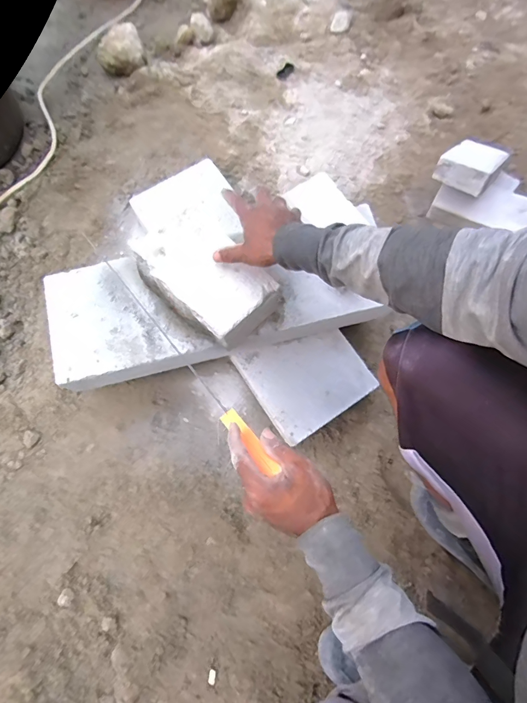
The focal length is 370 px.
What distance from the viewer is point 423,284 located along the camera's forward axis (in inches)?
13.87

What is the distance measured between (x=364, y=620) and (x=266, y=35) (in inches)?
55.91

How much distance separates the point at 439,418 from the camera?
1.255 feet

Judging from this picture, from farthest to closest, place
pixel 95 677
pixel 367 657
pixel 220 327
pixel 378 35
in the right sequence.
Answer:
pixel 378 35 > pixel 95 677 > pixel 220 327 > pixel 367 657

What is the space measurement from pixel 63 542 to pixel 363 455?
0.577m

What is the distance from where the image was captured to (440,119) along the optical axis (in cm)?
95.8

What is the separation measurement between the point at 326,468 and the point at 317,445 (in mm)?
45

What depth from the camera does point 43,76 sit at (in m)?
1.096

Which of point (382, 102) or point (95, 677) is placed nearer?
point (95, 677)

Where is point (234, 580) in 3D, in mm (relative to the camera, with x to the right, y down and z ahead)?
(-51, 401, 648)

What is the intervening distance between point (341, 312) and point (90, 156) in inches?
30.64

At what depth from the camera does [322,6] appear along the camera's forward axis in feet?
3.634

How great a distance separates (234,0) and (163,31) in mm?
242

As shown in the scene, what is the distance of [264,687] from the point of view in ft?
1.945

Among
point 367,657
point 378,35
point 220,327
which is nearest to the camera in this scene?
point 367,657

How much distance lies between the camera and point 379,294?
0.407 metres

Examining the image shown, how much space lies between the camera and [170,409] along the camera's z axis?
0.747m

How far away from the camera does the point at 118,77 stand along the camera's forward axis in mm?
1064

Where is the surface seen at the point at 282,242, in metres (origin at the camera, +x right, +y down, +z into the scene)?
(0.022, -0.130, 0.441)

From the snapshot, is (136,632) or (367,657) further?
(136,632)

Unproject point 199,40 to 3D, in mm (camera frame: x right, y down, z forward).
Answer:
(-194, -937, 1117)

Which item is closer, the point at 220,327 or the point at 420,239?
the point at 420,239

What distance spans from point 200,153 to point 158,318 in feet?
1.748
